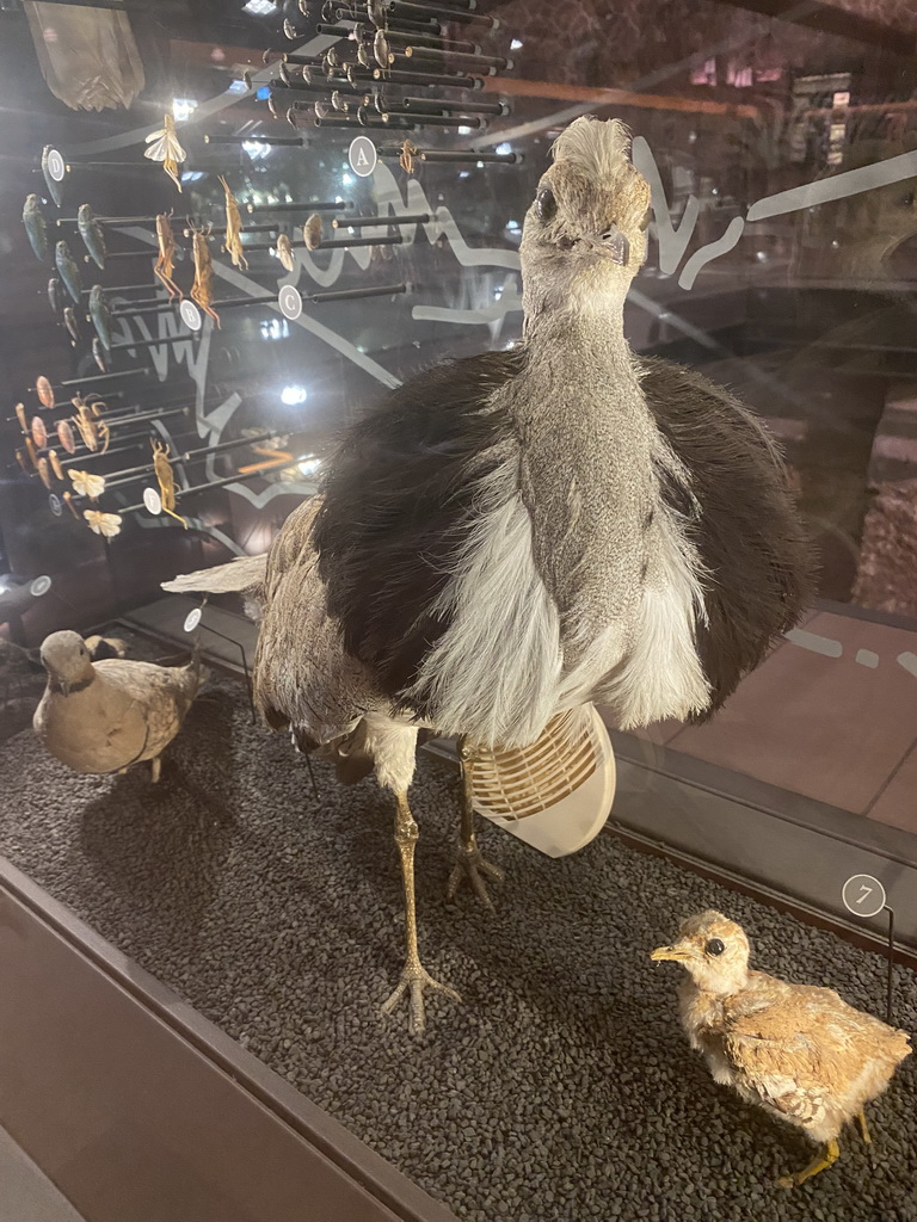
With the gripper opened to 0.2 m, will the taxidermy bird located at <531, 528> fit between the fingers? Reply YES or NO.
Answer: NO.
